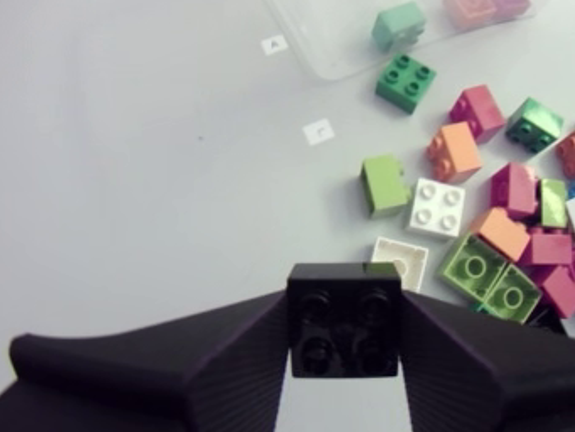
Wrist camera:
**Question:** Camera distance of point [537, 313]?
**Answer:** about 8 inches

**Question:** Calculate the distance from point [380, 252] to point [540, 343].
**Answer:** about 7 inches

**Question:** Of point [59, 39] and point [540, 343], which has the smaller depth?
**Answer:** point [540, 343]

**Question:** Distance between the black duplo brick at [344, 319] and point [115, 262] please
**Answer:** about 8 inches

